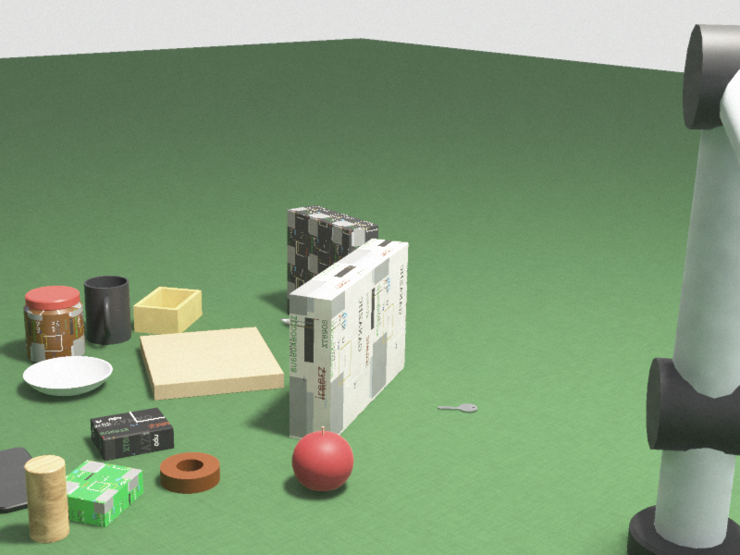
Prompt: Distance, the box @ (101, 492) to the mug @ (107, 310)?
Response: ~1.7 feet

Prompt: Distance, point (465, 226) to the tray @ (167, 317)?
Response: ~3.1 feet

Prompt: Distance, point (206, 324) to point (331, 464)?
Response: ~2.1 feet

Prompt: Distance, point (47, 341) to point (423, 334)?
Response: ~2.0 feet

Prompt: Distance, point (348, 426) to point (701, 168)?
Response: ~2.1 feet

